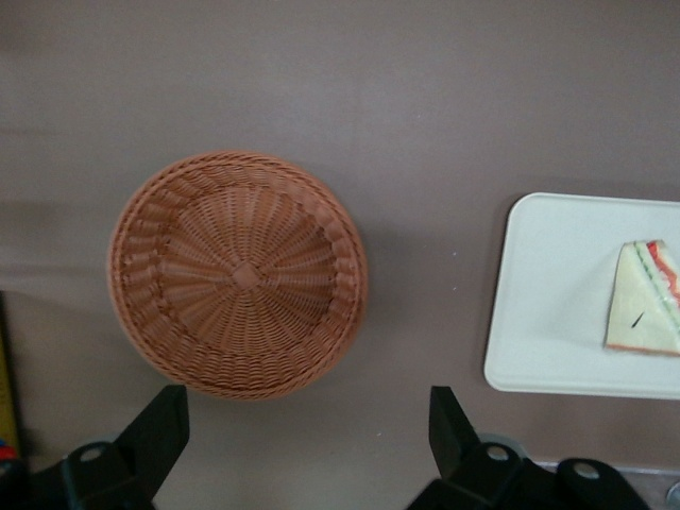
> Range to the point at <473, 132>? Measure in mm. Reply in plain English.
The point at <473, 132> appears at a camera distance of 483 mm.
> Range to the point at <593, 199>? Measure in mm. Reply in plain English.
The point at <593, 199> appears at a camera distance of 501 mm.
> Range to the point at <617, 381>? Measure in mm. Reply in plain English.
The point at <617, 381> appears at a camera distance of 561 mm.
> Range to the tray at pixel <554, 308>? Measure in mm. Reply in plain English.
The tray at pixel <554, 308> appears at a camera distance of 534 mm.
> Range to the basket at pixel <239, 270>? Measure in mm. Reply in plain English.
The basket at pixel <239, 270> appears at a camera distance of 511 mm.
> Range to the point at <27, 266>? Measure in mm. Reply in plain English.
The point at <27, 266> appears at a camera distance of 515 mm.
